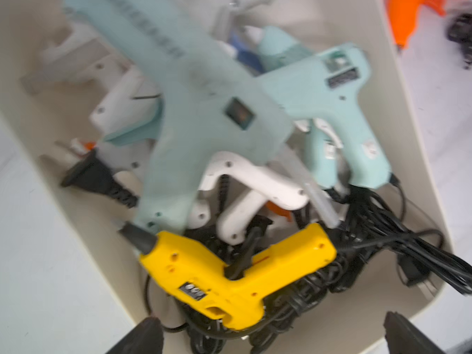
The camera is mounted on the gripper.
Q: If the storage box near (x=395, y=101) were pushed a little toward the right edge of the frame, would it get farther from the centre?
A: yes
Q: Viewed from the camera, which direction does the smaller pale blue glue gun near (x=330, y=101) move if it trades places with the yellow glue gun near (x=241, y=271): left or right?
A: left
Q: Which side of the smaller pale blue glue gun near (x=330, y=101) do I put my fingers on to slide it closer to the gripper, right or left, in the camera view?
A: right
